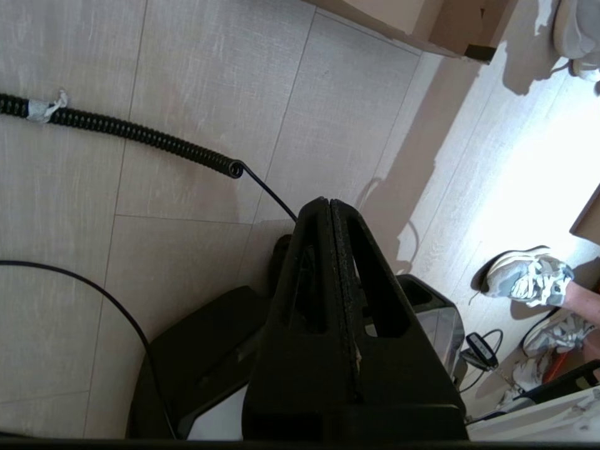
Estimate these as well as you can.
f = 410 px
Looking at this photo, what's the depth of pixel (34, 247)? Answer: 20.1 inches
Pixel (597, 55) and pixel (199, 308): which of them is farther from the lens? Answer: pixel (597, 55)
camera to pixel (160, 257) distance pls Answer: 23.7 inches
